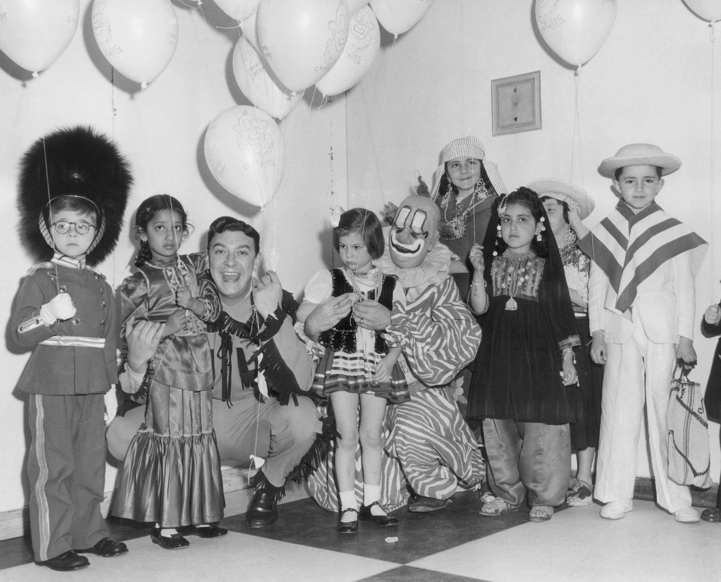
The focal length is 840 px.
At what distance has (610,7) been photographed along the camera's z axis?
3625 mm

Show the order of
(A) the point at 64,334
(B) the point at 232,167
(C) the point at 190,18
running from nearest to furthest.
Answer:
(A) the point at 64,334 → (B) the point at 232,167 → (C) the point at 190,18

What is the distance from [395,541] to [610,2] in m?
2.42

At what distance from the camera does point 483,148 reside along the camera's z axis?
160 inches

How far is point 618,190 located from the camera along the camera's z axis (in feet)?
12.9

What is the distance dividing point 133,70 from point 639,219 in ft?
6.99

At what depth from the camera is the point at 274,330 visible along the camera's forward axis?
10.9 ft

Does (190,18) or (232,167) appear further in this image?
(190,18)

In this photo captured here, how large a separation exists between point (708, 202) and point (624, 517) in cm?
142

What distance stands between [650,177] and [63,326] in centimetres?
239

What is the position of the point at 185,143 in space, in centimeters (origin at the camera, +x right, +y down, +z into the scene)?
(-85, -71, 409)

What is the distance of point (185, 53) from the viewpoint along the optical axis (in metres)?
4.12

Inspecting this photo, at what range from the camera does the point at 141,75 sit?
3.26m

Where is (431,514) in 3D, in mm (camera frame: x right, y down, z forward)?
(303, 955, 3609)

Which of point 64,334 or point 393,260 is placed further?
point 393,260

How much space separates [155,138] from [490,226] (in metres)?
1.61

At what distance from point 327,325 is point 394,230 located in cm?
53

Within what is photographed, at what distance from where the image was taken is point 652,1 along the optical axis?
3.88m

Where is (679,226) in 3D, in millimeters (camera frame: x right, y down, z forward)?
(1318, -267, 3484)

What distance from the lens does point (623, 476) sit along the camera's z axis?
3.46 meters

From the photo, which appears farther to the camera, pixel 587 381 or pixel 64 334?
pixel 587 381

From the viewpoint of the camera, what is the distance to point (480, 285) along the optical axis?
3.55 metres

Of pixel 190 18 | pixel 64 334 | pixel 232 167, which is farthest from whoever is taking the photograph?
pixel 190 18
